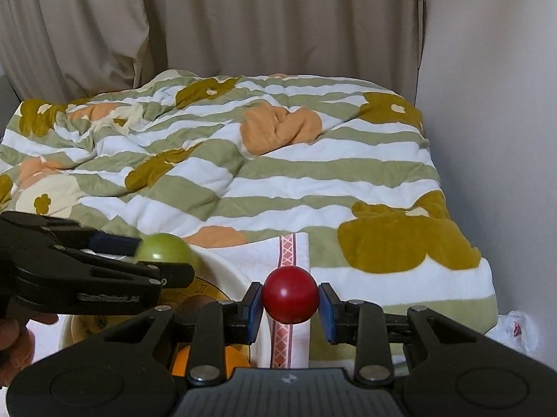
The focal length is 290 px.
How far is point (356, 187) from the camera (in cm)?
60.2
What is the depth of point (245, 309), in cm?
10.7
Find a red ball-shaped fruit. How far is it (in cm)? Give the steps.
Position in the image: (289, 289)
Endpoints: (290, 266), (290, 324)
Size in the image = 324 - 266 = 58 px
Physical size ≈ 2.8 cm
Distance from the camera = focal length × physical size / size in the image = 290 × 2.8 / 58 = 14.0 cm
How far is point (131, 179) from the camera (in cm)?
65.0
